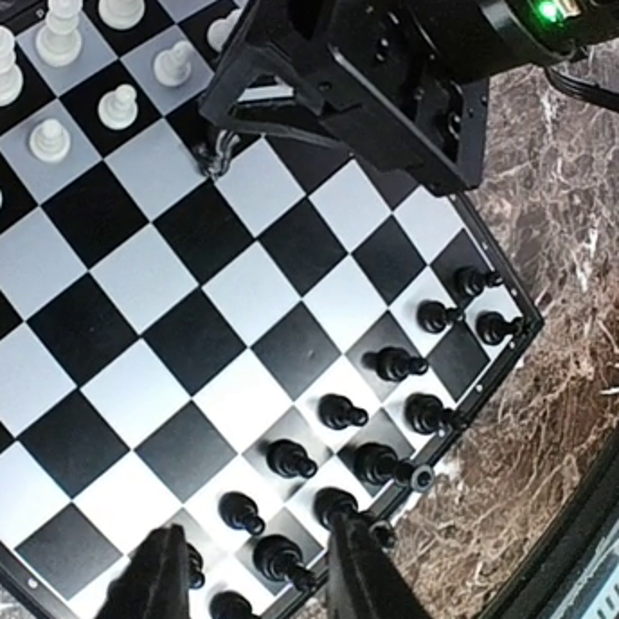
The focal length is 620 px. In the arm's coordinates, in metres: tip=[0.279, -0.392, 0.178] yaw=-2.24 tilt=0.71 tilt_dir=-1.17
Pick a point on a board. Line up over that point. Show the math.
Board: at (89, 369)
Where the gripper would land: (113, 433)
Offset right in the picture ≈ -0.008 m
Offset up in the picture ≈ 0.025 m
Picture right, in the arm's axes = (cos(yaw), sin(yaw)) = (cos(-2.24), sin(-2.24)) = (-0.620, -0.784)
Picture up, in the arm's axes = (-sin(yaw), cos(yaw)) = (0.784, -0.620)
Move = offset right × picture right + offset up × picture up = -0.008 × (-0.620, -0.784) + 0.025 × (0.784, -0.620) = (0.025, -0.009) m
Target = tip + move = (0.279, -0.392) + (0.025, -0.009) = (0.304, -0.401) m
Distance to move = √(0.025² + (-0.009)²) = 0.027 m
Already lined up (within 0.02 m)? 0.027 ≥ 0.02, so no
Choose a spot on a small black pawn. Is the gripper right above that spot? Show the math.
Small black pawn: at (376, 463)
Where the gripper would land: (113, 433)
Offset right in the picture ≈ 0.116 m
Offset up in the picture ≈ -0.022 m
Picture right, in the arm's axes = (cos(yaw), sin(yaw)) = (cos(-2.24), sin(-2.24)) = (-0.620, -0.784)
Picture up, in the arm's axes = (-sin(yaw), cos(yaw)) = (0.784, -0.620)
Move = offset right × picture right + offset up × picture up = 0.116 × (-0.620, -0.784) + (-0.022) × (0.784, -0.620) = (-0.089, -0.077) m
Target = tip + move = (0.279, -0.392) + (-0.089, -0.077) = (0.190, -0.469) m
Distance to move = √((-0.089)² + (-0.077)²) = 0.118 m
Lined up (within 0.02 m)? 0.118 ≥ 0.02, so no
